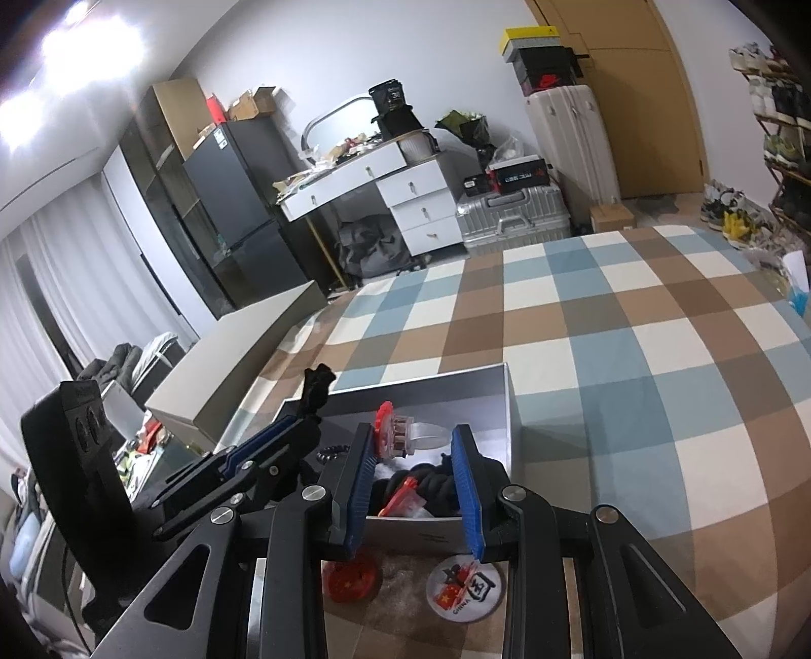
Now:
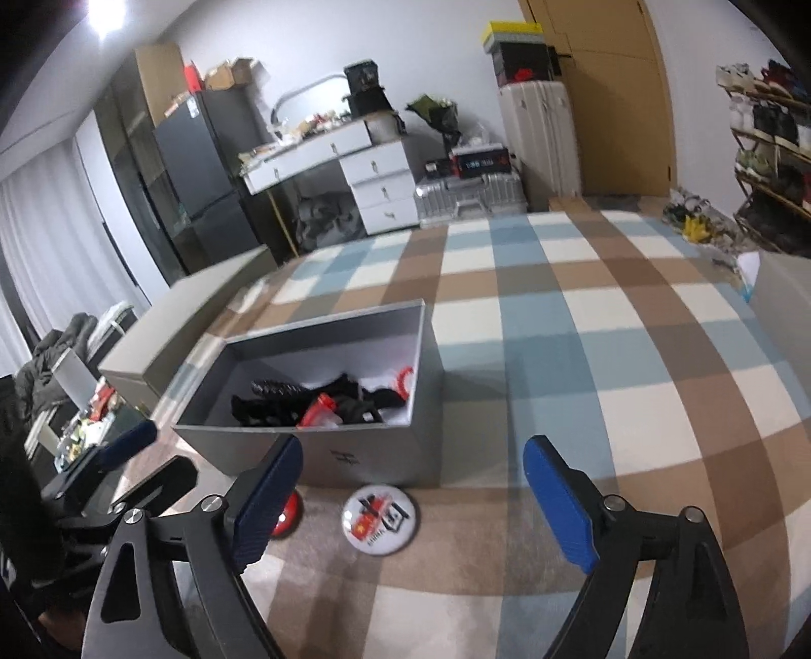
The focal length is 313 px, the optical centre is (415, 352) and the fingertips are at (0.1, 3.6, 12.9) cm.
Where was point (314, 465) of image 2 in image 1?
[397, 539]
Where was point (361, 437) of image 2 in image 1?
[452, 525]
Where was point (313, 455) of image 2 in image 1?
[398, 534]
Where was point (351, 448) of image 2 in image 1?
[440, 532]
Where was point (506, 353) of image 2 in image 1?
[583, 403]
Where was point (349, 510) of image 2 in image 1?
[433, 579]
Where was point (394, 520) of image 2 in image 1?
[480, 590]
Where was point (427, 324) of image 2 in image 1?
[510, 386]
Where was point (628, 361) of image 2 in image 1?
[702, 404]
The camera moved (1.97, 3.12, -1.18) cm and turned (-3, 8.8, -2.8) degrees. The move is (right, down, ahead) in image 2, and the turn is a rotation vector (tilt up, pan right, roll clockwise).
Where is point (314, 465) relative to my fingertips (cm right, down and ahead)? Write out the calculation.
Same point in image 1: (397, 539)
Lens distortion: too large to triangulate
Estimated depth: about 16.4 cm
Right of the camera: about -5.7 cm
Down from the camera: about 6.4 cm
From the fingertips = (right, down, depth) - fingertips = (-5.7, 6.4, 16.4) - (0.1, 3.6, 12.9) = (-5.8, 2.8, 3.5) cm
Between the fingers? no
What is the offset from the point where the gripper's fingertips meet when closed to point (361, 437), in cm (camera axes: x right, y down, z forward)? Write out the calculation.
Same point in image 1: (452, 525)
Lens distortion: too large to triangulate
Estimated depth: about 13.8 cm
Right of the camera: about -2.4 cm
Down from the camera: about 3.9 cm
From the fingertips = (right, down, depth) - fingertips = (-2.4, 3.9, 13.8) - (0.1, 3.6, 12.9) = (-2.5, 0.3, 0.9) cm
Between the fingers? maybe
